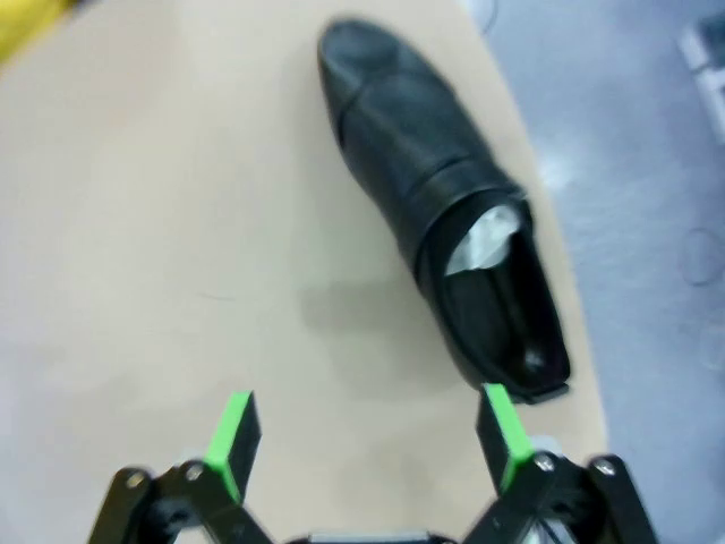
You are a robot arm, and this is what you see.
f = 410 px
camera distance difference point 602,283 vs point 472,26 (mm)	941
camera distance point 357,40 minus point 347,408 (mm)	-60
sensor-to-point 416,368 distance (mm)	295
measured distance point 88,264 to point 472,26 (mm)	353
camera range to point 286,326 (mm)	288
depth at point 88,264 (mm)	276
